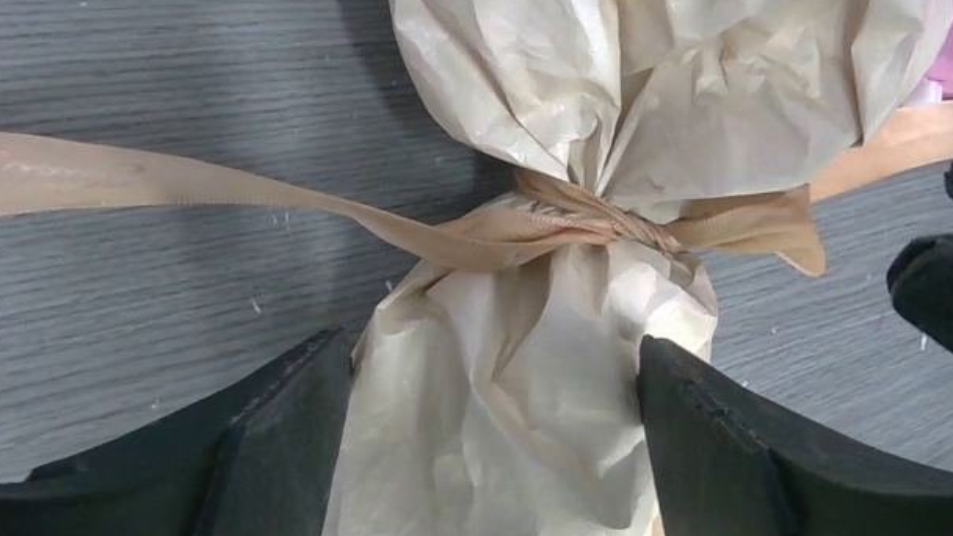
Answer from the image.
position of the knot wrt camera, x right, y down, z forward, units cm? [1.2, -1.8, 15.9]
